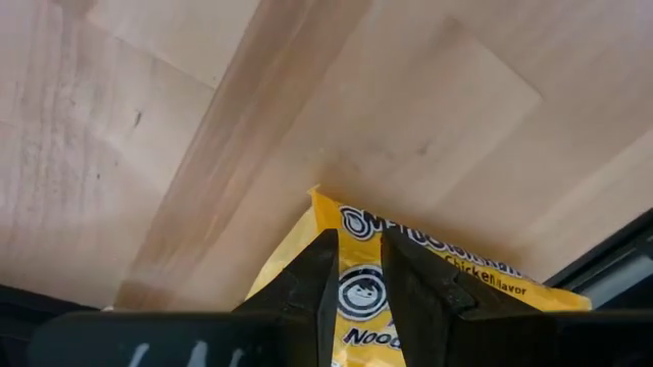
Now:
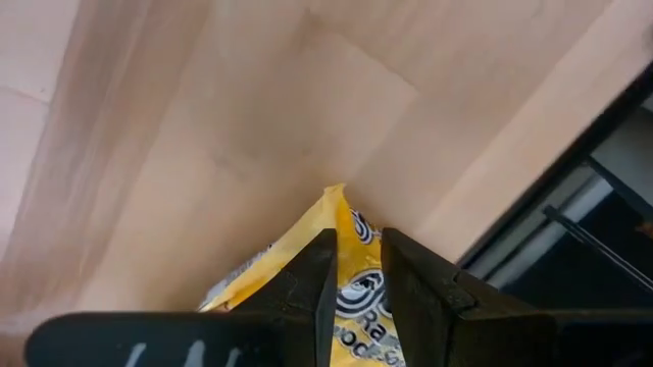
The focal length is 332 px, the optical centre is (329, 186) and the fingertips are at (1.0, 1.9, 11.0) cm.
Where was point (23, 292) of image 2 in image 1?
[162, 248]
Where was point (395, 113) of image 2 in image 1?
[514, 119]
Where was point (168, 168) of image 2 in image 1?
[294, 158]
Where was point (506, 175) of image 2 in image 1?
[622, 195]
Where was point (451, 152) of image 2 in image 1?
[564, 165]
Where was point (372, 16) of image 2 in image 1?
[512, 20]
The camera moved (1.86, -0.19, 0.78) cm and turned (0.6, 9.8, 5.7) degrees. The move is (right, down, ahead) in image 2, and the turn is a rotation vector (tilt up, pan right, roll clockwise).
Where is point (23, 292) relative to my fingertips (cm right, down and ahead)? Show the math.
In image 1: (162, 248)
Lens distortion: small
Without the rotation = (162, 248) rotated by (-0.6, -9.8, -5.7) degrees = (91, 280)
Parallax in x = 91 - 23 = 68 px
Pixels from centre = 91 - 329 = -238 px
Depth = (focal length * move right - pixels from centre * move ahead) / parallax = (332 * 1.86 - (-238) * 0.78) / 68 = (617.52 - (-185.64)) / 68 = 803.16 / 68 = 11.8 cm
Right of the camera = (x - centre x) * depth / focal length = (23 - 329) * 11.8 / 332 = -10.9 cm
Down from the camera = (y - centre y) * depth / focal length = (292 - 186) * 11.8 / 332 = 3.8 cm
From the fingertips = (right, down, depth) - fingertips = (-10.9, 3.8, 11.8) - (1.0, 1.9, 11.0) = (-11.9, 1.9, 0.8) cm
Between the fingers? no
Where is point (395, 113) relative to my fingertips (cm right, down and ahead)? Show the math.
In image 1: (514, 119)
Lens distortion: small
Without the rotation = (514, 119) rotated by (-0.6, -9.8, -5.7) degrees = (439, 113)
Parallax in x = 439 - 395 = 44 px
Pixels from centre = 439 - 329 = 110 px
Depth = (focal length * move right - pixels from centre * move ahead) / parallax = (332 * 1.86 - 110 * 0.78) / 44 = (617.52 - 85.8) / 44 = 531.72 / 44 = 12.1 cm
Right of the camera = (x - centre x) * depth / focal length = (395 - 329) * 12.1 / 332 = 2.4 cm
Down from the camera = (y - centre y) * depth / focal length = (113 - 186) * 12.1 / 332 = -2.7 cm
From the fingertips = (right, down, depth) - fingertips = (2.4, -2.7, 12.1) - (1.0, 1.9, 11.0) = (1.4, -4.6, 1.1) cm
Between the fingers? no
